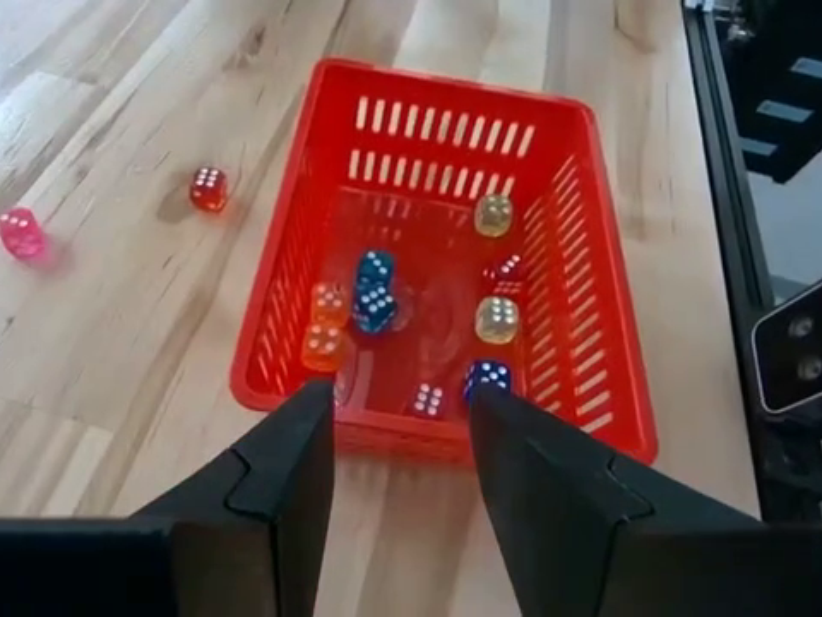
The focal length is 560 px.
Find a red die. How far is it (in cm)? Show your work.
Location: (211, 182)
Edges: (208, 167), (208, 209)
Span in the image = 209 - 167 = 42 px
Physical span ~ 1.9 cm
Distance from the camera = focal length * physical span / span in the image = 560 * 1.9 / 42 = 25.3 cm
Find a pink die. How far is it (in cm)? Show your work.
Location: (21, 232)
Edges: (7, 211), (35, 258)
Span in the image = sqrt((35 - 7)**2 + (258 - 211)**2) = 55 px
Physical span ~ 2.1 cm
Distance from the camera = focal length * physical span / span in the image = 560 * 2.1 / 55 = 21.4 cm
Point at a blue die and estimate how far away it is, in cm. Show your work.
Location: (374, 302)
Edges: (375, 287), (375, 333)
Span in the image = 333 - 287 = 46 px
Physical span ~ 1.8 cm
Distance from the camera = focal length * physical span / span in the image = 560 * 1.8 / 46 = 21.9 cm
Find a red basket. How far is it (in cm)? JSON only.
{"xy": [411, 143], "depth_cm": 24.3}
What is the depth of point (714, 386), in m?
0.23
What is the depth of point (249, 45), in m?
0.32
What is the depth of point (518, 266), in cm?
22.9
